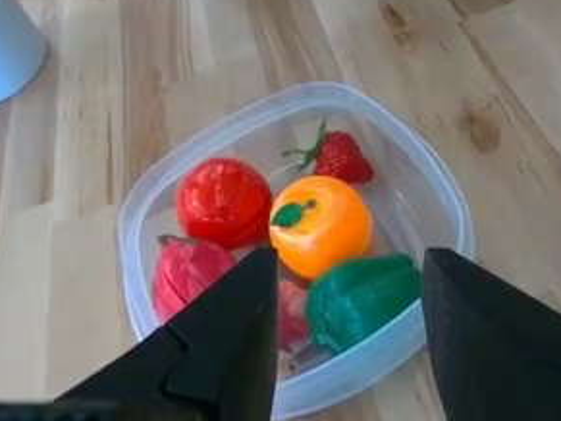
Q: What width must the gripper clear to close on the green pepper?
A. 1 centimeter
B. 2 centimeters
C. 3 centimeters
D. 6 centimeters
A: C.
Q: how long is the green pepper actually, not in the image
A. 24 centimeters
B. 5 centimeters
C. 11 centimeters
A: B.
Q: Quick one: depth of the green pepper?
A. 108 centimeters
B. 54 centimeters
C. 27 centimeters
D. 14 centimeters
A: C.
